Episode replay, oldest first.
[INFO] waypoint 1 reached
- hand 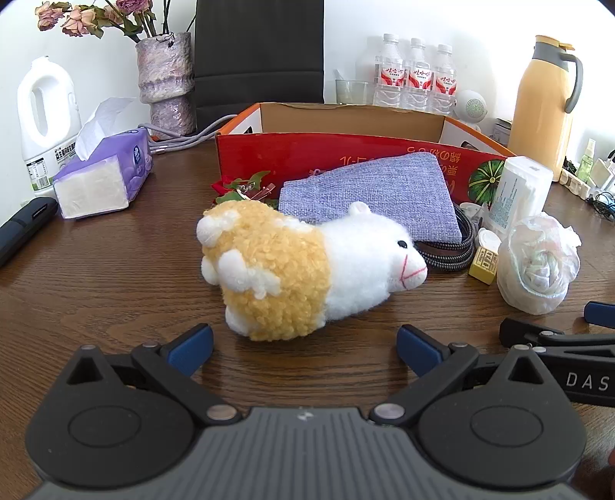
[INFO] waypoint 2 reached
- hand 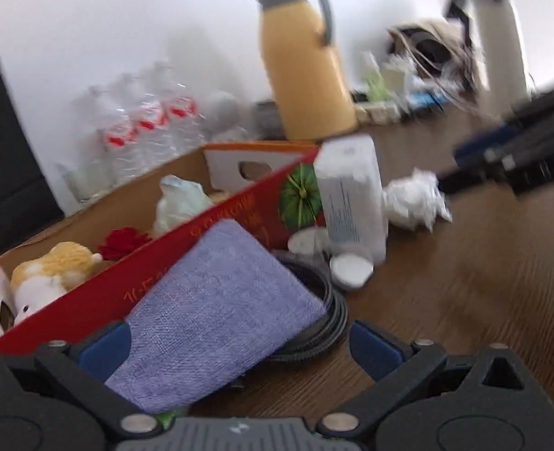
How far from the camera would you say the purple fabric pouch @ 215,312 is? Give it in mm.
187 millimetres
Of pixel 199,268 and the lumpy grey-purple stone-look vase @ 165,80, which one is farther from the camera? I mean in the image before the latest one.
the lumpy grey-purple stone-look vase @ 165,80
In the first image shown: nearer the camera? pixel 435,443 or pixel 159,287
pixel 435,443
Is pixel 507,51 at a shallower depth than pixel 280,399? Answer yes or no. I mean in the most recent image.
no
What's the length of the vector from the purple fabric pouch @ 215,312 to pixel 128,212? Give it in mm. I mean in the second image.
286 millimetres
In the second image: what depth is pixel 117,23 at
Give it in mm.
511 millimetres
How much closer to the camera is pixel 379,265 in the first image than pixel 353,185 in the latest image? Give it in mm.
78 millimetres
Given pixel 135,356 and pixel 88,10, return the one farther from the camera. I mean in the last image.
pixel 88,10
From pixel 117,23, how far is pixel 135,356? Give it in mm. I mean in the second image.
603 millimetres
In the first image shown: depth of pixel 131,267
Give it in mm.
204 millimetres
